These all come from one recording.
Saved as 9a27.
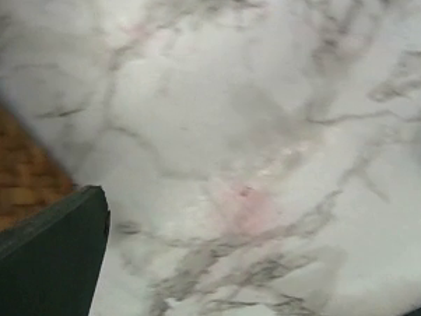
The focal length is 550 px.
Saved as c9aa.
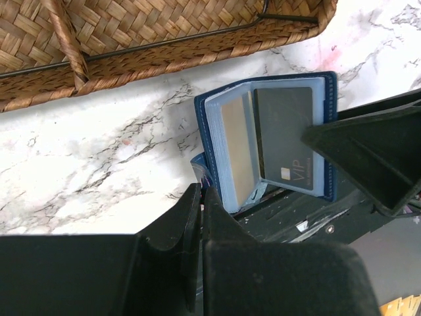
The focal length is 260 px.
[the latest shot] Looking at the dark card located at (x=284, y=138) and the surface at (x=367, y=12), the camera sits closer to the dark card located at (x=284, y=138).
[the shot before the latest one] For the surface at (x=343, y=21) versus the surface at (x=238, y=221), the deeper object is the surface at (x=238, y=221).
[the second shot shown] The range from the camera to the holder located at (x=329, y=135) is 7.2 inches.
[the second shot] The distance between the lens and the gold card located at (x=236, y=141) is 8.1 inches.
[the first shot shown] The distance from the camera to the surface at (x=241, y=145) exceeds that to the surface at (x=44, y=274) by 6.2 inches.
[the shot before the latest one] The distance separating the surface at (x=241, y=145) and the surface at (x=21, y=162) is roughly 4.0 inches.
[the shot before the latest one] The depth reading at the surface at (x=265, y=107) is 10.4 inches.
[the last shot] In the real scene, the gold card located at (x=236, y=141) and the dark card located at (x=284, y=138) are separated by 1.6 inches, point to point.
